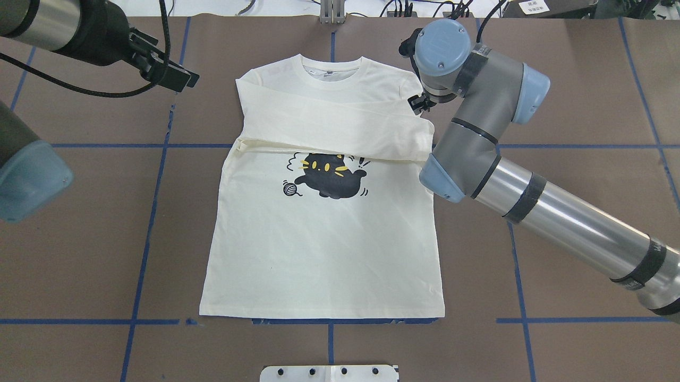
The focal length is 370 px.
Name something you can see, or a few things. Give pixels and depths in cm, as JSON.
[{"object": "aluminium frame post", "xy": [332, 11], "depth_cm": 99.1}]
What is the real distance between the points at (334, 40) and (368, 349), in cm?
78.2
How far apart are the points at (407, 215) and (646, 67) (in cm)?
78.4
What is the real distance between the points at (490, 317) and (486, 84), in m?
0.49
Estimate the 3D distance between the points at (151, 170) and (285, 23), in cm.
53.3
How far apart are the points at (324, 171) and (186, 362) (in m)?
0.49
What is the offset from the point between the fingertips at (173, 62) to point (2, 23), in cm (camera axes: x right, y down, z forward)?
-4.7, 4.2, -22.3
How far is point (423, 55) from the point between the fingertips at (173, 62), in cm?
36.3
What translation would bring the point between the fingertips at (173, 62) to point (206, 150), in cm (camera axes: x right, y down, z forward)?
-7.7, 9.1, 34.7
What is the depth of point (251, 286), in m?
0.78
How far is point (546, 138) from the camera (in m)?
0.91
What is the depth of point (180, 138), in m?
0.90
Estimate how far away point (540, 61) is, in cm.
99.0
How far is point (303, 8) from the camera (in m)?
1.19
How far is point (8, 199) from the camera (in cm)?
33.7
